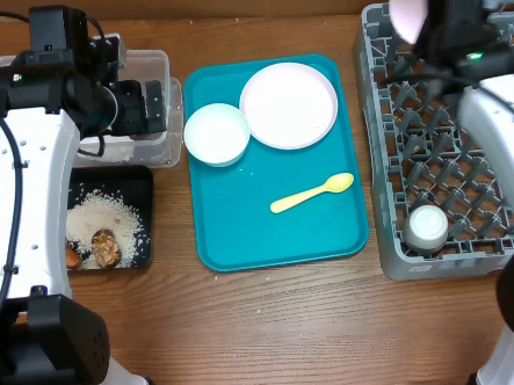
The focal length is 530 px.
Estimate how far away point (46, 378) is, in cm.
45.5
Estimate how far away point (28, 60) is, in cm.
55.5
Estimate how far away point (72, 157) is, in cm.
51.3
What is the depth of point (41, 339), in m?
0.418
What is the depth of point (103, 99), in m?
0.623
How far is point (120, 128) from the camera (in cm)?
67.9
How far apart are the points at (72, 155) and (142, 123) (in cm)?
17.3
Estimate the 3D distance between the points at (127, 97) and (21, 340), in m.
0.333
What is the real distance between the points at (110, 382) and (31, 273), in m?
0.203
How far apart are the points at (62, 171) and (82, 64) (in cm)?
16.4
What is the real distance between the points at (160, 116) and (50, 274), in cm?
31.4
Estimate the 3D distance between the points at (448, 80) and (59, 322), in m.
0.451
